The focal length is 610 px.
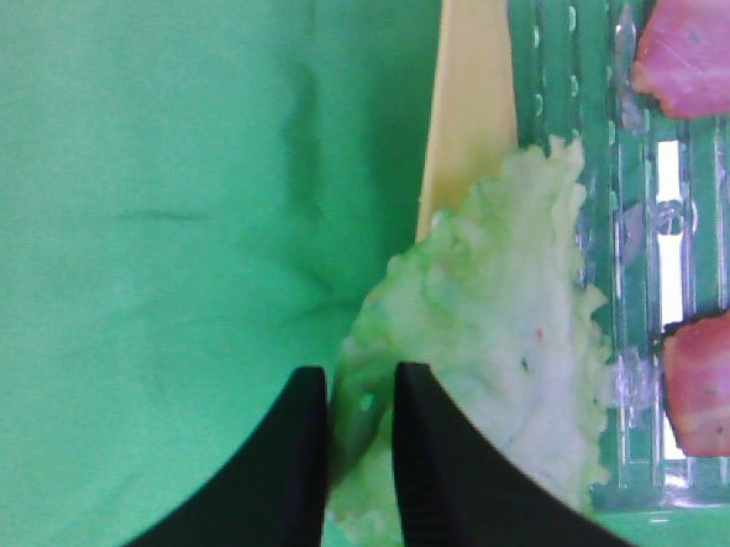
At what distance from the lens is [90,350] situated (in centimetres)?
19.8

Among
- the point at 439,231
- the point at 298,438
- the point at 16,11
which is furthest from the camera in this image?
the point at 16,11

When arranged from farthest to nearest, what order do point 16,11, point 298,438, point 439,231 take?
1. point 16,11
2. point 439,231
3. point 298,438

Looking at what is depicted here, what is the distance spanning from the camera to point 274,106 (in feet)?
0.624

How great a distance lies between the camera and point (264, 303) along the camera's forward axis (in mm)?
197

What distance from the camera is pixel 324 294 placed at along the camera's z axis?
0.197 meters

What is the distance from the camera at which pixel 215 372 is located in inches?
7.83

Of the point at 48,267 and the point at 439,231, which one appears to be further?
the point at 48,267

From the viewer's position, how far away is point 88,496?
20.3 centimetres

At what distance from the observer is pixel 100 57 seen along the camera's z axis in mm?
188

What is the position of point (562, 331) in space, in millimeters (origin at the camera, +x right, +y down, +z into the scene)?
(44, 13, 139)

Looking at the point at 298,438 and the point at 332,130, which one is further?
the point at 332,130

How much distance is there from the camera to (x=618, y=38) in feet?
0.619

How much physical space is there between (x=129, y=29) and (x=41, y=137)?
44mm

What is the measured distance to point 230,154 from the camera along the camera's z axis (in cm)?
19.2

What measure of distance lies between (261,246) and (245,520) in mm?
131

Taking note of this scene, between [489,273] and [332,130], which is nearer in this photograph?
[489,273]

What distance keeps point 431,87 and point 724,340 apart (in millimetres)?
121

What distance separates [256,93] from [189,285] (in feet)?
0.213

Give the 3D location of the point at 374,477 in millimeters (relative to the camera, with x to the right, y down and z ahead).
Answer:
(2, 38, 117)

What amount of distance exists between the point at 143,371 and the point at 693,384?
0.174 meters

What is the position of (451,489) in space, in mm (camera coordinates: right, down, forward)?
(11, 26, 76)

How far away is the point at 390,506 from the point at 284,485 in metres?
0.047
